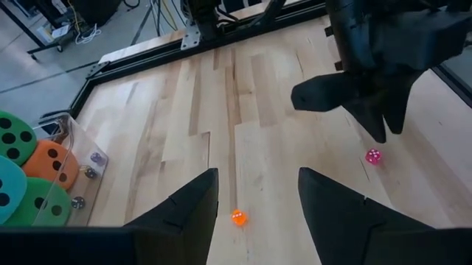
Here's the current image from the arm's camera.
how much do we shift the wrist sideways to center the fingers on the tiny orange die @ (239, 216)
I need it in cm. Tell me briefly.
Approximately 0.9 cm to the left.
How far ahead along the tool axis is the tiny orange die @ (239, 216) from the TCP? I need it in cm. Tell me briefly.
About 14.3 cm.
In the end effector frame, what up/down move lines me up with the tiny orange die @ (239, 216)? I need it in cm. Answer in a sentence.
Go 13.8 cm down.
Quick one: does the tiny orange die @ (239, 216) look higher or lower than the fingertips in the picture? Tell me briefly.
In the picture, the tiny orange die @ (239, 216) appears lower than the fingertips.
